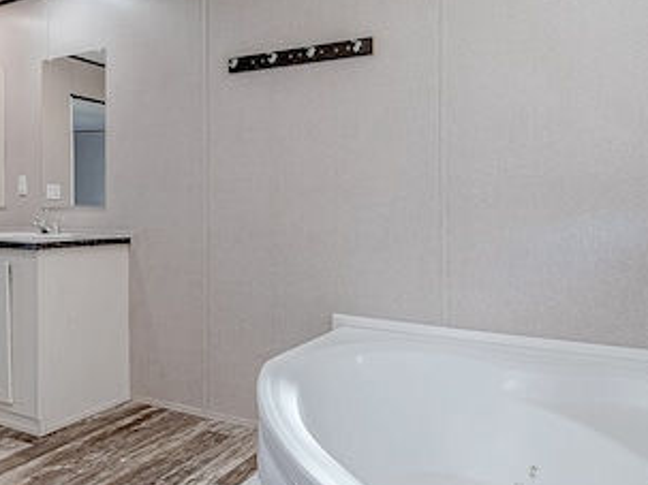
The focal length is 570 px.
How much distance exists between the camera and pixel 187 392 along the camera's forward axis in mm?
2976

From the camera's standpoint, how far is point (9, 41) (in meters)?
3.56

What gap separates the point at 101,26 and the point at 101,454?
2.25m

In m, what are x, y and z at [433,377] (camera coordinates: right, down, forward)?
(0.38, 0.46, 2.04)

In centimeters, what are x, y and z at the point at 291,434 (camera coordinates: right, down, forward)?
(-7, 42, 128)

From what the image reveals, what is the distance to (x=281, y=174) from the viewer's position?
8.62 ft

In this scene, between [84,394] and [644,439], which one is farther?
[84,394]

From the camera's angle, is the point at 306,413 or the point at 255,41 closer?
the point at 306,413

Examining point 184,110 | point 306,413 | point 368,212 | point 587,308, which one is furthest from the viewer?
point 184,110

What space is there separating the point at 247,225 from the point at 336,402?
1.12 meters

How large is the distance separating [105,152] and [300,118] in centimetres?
129

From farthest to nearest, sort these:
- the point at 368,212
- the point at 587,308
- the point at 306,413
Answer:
1. the point at 368,212
2. the point at 587,308
3. the point at 306,413

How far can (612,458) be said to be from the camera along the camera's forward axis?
1.68m

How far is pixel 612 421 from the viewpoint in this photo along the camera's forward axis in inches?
68.1

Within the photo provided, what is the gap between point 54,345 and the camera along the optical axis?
2.76 m

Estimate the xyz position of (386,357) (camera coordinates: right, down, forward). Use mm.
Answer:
(221, 406, 2084)

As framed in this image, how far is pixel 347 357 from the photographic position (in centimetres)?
204

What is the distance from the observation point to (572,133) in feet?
6.58

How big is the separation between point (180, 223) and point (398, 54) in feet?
4.61

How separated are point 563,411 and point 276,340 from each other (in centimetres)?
130

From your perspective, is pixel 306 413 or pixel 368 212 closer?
pixel 306 413

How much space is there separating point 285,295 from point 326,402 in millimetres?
884

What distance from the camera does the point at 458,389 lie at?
2.00 m
